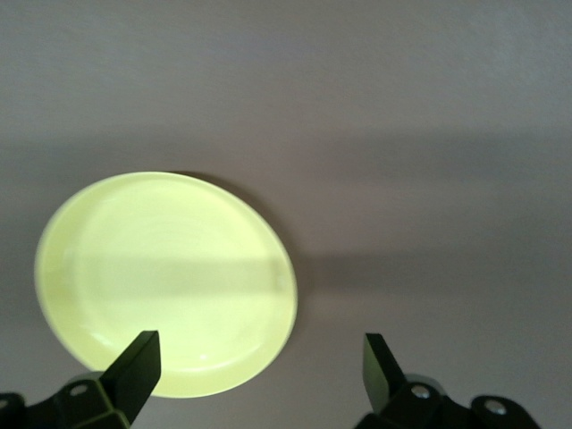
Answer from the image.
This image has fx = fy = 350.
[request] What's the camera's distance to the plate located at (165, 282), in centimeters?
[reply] 26.0 centimeters
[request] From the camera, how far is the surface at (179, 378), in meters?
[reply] 0.282 meters
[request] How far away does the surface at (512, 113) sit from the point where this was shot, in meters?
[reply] 0.223 meters
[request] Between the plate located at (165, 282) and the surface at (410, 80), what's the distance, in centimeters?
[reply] 22.2 centimeters
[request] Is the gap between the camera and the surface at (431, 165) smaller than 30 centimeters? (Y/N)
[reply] Y
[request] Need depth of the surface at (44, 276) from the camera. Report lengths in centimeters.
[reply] 24.6 centimeters
